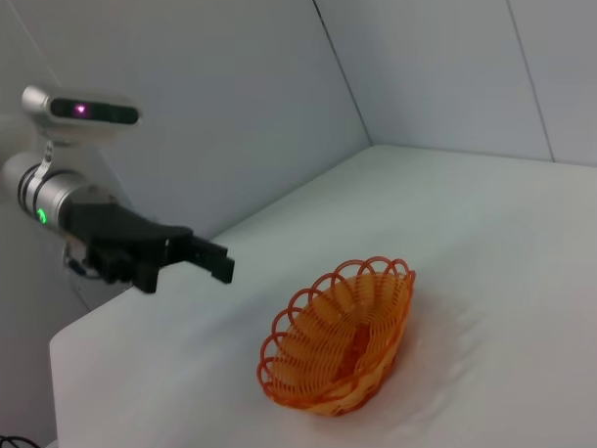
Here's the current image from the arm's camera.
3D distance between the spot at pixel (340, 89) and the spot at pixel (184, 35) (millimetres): 259
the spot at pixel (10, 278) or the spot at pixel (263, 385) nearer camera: spot at pixel (263, 385)
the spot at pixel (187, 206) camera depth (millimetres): 913
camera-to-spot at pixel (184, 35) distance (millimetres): 853
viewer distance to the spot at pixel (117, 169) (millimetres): 867
